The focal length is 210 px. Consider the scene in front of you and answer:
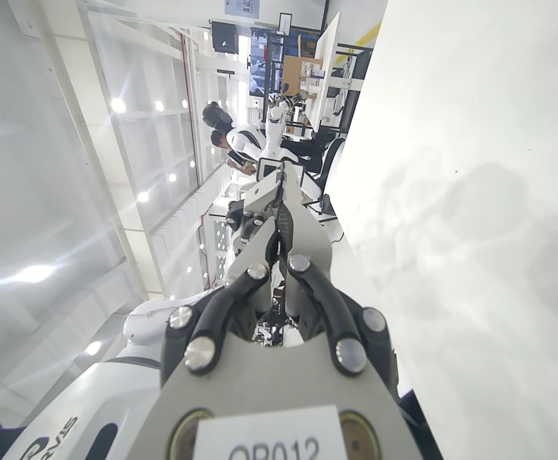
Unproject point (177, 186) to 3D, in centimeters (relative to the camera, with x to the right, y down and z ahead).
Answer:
(-278.9, -93.4, 518.1)

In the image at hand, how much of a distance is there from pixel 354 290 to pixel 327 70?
6.215 ft

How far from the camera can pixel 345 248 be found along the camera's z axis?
2358mm

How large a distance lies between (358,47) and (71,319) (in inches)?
216.68

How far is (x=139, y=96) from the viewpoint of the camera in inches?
142.88

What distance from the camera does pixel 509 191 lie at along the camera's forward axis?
138 mm

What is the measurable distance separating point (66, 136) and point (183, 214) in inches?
105.69

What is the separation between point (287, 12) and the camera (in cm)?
403.6

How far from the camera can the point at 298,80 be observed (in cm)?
135.8

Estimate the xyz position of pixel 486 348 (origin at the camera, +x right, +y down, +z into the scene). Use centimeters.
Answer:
(14.7, 9.2, 14.1)

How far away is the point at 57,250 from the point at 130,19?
3.906m

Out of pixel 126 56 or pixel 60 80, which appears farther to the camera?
pixel 126 56

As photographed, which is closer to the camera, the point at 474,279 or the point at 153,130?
the point at 474,279

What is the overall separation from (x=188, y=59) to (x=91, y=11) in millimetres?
2063

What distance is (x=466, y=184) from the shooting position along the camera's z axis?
17.0 centimetres

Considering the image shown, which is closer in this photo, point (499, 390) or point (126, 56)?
point (499, 390)

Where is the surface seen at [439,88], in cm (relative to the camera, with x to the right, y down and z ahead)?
(16.9, -14.3, 21.0)

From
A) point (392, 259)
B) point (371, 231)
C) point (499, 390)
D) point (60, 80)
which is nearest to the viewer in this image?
point (499, 390)

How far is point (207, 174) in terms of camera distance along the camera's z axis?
6.039 meters

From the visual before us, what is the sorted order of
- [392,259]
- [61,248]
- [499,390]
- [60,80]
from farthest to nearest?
[61,248] → [60,80] → [392,259] → [499,390]

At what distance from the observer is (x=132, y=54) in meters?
3.342

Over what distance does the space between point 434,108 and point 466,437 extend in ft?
0.969

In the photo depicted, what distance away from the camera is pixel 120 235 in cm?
394.4
